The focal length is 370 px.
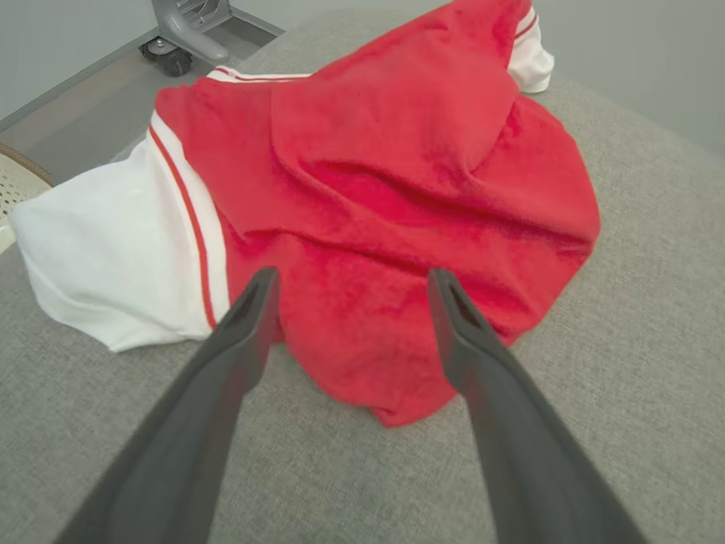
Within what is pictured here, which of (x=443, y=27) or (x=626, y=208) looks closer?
(x=443, y=27)

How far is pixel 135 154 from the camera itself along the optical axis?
0.20 m

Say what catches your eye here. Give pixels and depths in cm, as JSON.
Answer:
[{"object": "garment", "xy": [388, 174], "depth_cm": 15.4}]

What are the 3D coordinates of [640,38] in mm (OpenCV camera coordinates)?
(370, -310, 480)

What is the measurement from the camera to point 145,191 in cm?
17.8

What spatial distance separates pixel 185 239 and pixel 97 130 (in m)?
0.64

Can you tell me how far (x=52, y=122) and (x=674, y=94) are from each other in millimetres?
995

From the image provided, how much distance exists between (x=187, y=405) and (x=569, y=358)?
170mm

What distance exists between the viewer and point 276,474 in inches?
5.53

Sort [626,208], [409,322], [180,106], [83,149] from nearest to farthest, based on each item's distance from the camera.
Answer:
1. [409,322]
2. [180,106]
3. [626,208]
4. [83,149]

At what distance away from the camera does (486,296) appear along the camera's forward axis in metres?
0.16

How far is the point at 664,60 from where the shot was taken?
1.593 ft

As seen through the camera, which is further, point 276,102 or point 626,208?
point 626,208

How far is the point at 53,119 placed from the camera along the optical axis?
601 millimetres

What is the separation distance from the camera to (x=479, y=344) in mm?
79

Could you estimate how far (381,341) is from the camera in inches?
5.39

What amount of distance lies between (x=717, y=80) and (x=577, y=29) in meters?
0.19

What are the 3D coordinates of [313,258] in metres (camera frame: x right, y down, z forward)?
(-0.020, -0.006, 0.144)
